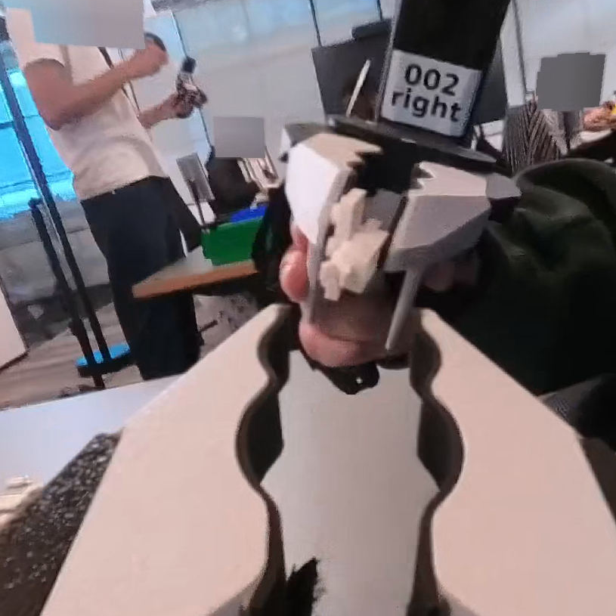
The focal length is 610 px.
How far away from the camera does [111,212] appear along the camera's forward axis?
209.9cm

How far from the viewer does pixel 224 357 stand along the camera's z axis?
4.46 inches

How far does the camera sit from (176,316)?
2.162 metres

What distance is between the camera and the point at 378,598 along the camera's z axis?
0.271 m

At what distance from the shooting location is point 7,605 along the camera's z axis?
0.068m

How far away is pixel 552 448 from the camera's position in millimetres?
88

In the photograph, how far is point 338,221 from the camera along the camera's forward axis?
0.154 metres
